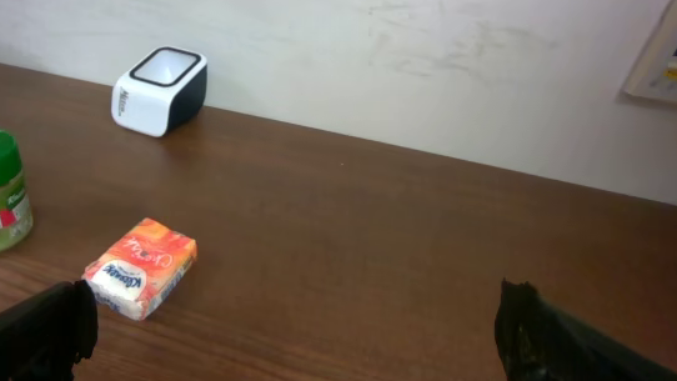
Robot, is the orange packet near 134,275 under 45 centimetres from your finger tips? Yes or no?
yes
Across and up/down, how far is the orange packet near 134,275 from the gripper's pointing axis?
left by 11.0 centimetres, down by 12.6 centimetres
